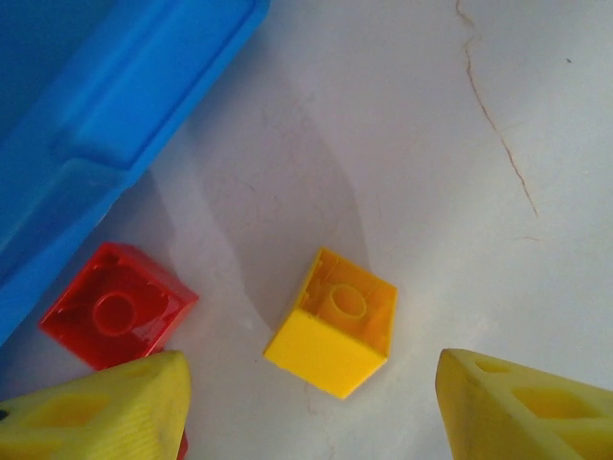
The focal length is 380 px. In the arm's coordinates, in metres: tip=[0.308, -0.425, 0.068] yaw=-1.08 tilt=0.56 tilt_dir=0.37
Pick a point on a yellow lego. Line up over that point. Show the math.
Yellow lego: pixel (330, 324)
Spot straight below the gripper: (308, 352)
Error right in the picture ≈ 0.006 m
Error up in the picture ≈ 0.008 m
Picture right, in the arm's axes = (cos(yaw), sin(yaw)) = (cos(-1.08), sin(-1.08)) = (0.471, -0.882)
Picture up, in the arm's axes = (-sin(yaw), cos(yaw)) = (0.882, 0.471)
Move = error right × picture right + error up × picture up = 0.006 × (0.471, -0.882) + 0.008 × (0.882, 0.471) = (0.010, -0.002) m
Target = tip + move = (0.308, -0.425) + (0.010, -0.002) = (0.318, -0.427) m
Length of the move = √(0.010² + (-0.002)²) = 0.010 m
Lined up to begin with (within 0.02 m)? 0.010 < 0.02, so yes
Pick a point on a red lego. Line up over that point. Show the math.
Red lego: pixel (115, 307)
Spot straight below the gripper: (308, 352)
Error right in the picture ≈ -0.060 m
Error up in the picture ≈ 0.014 m
Picture right, in the arm's axes = (cos(yaw), sin(yaw)) = (cos(-1.08), sin(-1.08)) = (0.471, -0.882)
Picture up, in the arm's axes = (-sin(yaw), cos(yaw)) = (0.882, 0.471)
Move = error right × picture right + error up × picture up = -0.060 × (0.471, -0.882) + 0.014 × (0.882, 0.471) = (-0.016, 0.060) m
Target = tip + move = (0.308, -0.425) + (-0.016, 0.060) = (0.292, -0.365) m
Length of the move = √((-0.016)² + 0.060²) = 0.062 m
Lined up to begin with (within 0.02 m)? 0.062 ≥ 0.02, so no
